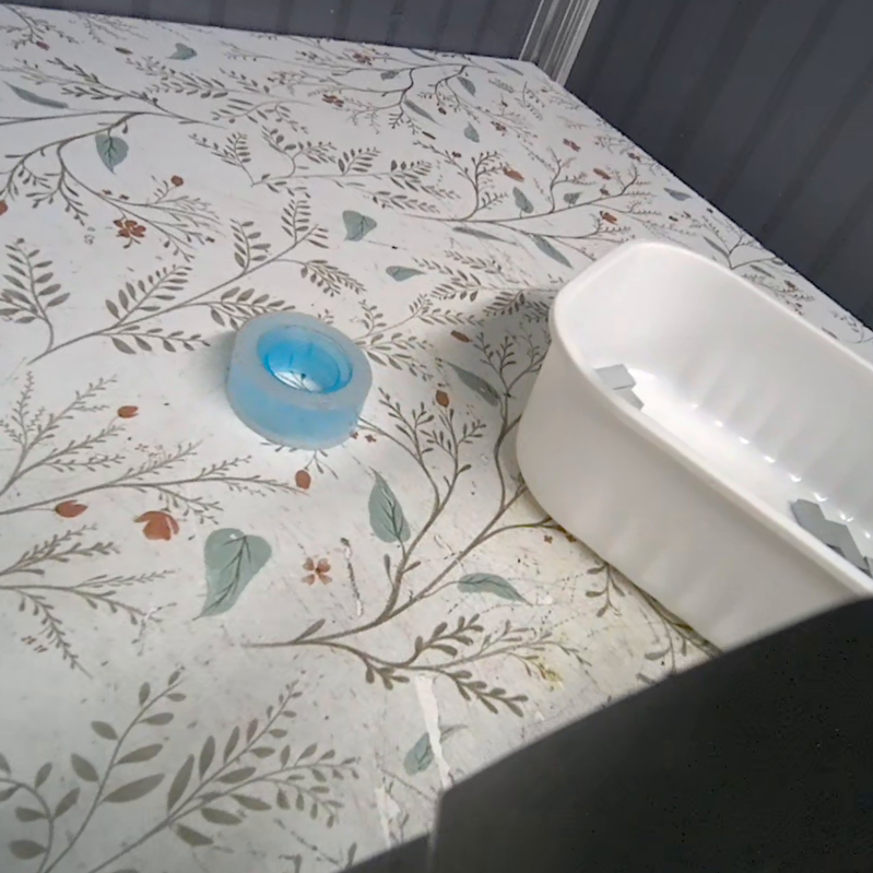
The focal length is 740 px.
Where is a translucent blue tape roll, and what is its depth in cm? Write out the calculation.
Position in the image: (297, 368)
Edges: (230, 358), (363, 403)
Size in pixels = sqrt((363 - 230)^2 + (403 - 358)^2) = 140 px
Real size: about 4.8 cm
Depth = focal length * real size / size in pixels = 740 * 4.8 / 140 = 25.4 cm
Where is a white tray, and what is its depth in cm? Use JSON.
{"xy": [771, 419], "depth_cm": 37.0}
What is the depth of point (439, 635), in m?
0.238
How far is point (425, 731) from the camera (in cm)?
21.5
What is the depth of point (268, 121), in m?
0.425
